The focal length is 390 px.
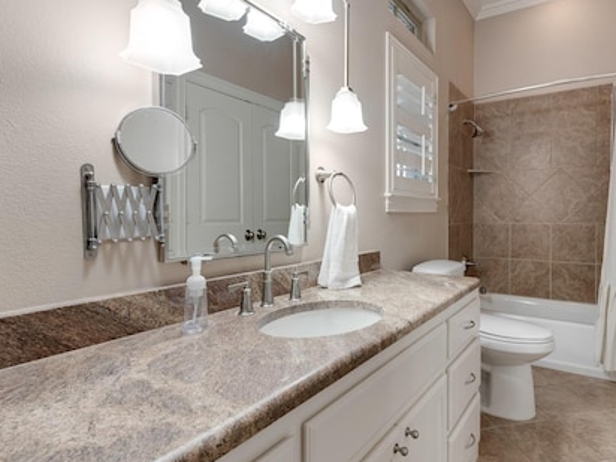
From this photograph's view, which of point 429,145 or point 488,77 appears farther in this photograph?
point 488,77

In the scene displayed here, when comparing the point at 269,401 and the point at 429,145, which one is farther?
the point at 429,145

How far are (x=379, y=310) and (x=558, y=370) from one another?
2212 mm

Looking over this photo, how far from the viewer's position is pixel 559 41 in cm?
274

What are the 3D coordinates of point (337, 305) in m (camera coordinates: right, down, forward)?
(0.10, 0.24, 1.26)

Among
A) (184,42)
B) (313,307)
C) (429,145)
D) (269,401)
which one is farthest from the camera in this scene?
(429,145)

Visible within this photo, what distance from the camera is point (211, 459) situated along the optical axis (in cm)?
51

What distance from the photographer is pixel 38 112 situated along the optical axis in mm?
809

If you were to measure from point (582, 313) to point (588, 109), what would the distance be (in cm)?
155

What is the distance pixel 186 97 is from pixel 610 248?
2536mm

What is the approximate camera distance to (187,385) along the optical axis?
2.19 feet

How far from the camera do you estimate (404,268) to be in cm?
212

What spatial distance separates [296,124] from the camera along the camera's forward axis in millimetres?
1405

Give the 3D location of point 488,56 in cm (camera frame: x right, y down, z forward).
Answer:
(159, -154, 310)

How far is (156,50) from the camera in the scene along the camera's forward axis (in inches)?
34.8

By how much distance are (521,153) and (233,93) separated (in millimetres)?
2654

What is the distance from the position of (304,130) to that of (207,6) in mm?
498

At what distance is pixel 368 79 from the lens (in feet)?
5.83

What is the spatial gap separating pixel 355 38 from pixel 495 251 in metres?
2.25

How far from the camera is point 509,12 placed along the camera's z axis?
116 inches

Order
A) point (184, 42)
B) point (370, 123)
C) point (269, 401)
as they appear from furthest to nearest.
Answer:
point (370, 123), point (184, 42), point (269, 401)

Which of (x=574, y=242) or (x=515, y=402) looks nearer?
(x=515, y=402)

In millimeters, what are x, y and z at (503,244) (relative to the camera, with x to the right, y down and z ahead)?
(1659, 111, 3058)
